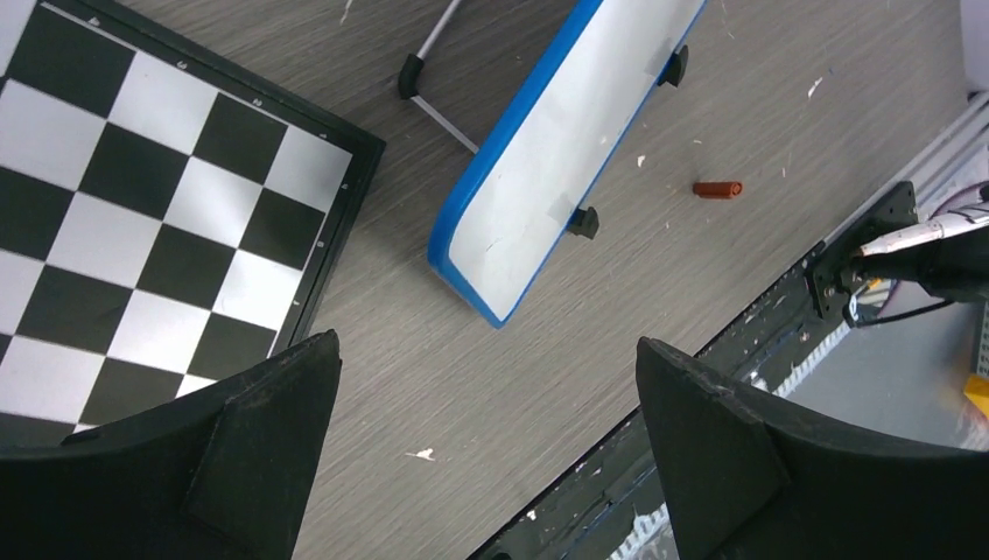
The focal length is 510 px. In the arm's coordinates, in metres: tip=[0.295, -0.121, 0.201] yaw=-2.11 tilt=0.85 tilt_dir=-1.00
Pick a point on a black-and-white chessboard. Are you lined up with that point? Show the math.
Black-and-white chessboard: at (140, 222)
Going straight down, the gripper lands at: (354, 277)
Offset right in the image ~ -0.107 m
Offset up in the image ~ 0.035 m
Image right, in the arm's axes = (cos(yaw), sin(yaw)) = (cos(-2.11), sin(-2.11)) = (-0.513, -0.858)
Image up, in the arm's axes = (-sin(yaw), cos(yaw)) = (0.858, -0.513)
Move = offset right * image right + offset up * image up = -0.107 * (-0.513, -0.858) + 0.035 * (0.858, -0.513) = (0.085, 0.074) m
Target = tip + move = (0.295, -0.121) + (0.085, 0.074) = (0.380, -0.047) m
Distance to move = sqrt(0.085**2 + 0.074**2) = 0.113 m
Lined up (within 0.02 m)? 0.113 >= 0.02, so no
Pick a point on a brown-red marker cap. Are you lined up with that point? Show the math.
Brown-red marker cap: at (717, 189)
Going straight down, the gripper lands at: (354, 277)
Offset right in the image ~ 0.292 m
Offset up in the image ~ 0.059 m
Image right, in the arm's axes = (cos(yaw), sin(yaw)) = (cos(-2.11), sin(-2.11)) = (-0.513, -0.858)
Image up, in the arm's axes = (-sin(yaw), cos(yaw)) = (0.858, -0.513)
Move = offset right * image right + offset up * image up = 0.292 * (-0.513, -0.858) + 0.059 * (0.858, -0.513) = (-0.099, -0.281) m
Target = tip + move = (0.295, -0.121) + (-0.099, -0.281) = (0.196, -0.402) m
Distance to move = sqrt((-0.099)**2 + (-0.281)**2) = 0.298 m
Lined up (within 0.02 m)? 0.298 >= 0.02, so no
